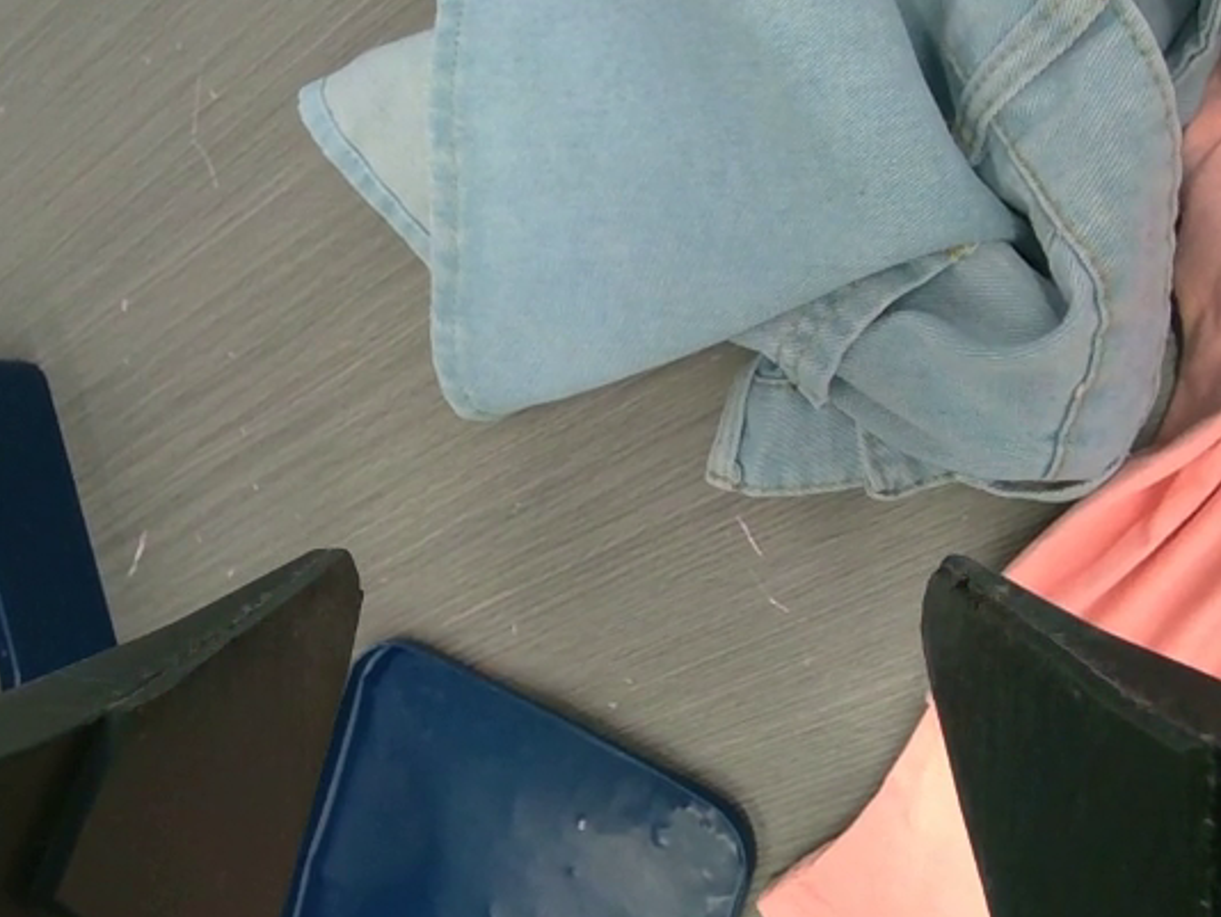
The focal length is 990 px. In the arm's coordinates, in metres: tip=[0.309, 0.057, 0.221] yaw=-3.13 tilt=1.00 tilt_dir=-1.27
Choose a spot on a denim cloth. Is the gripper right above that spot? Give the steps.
Denim cloth: at (773, 122)
Where the gripper would land: (890, 540)
Gap right in the picture ≈ -0.011 m
Gap up in the picture ≈ 0.113 m
Picture right, in the arm's axes = (cos(yaw), sin(yaw)) = (cos(-3.13), sin(-3.13)) = (-1.000, -0.012)
Picture up, in the arm's axes = (-sin(yaw), cos(yaw)) = (0.012, -1.000)
Move = gap right × picture right + gap up × picture up = -0.011 × (-1.000, -0.012) + 0.113 × (0.012, -1.000) = (0.012, -0.113) m
New position = tip + move = (0.309, 0.057) + (0.012, -0.113) = (0.321, -0.056) m
Distance to move = √(0.012² + (-0.113)²) = 0.114 m
Lined up (within 0.02 m)? 0.114 ≥ 0.02, so no
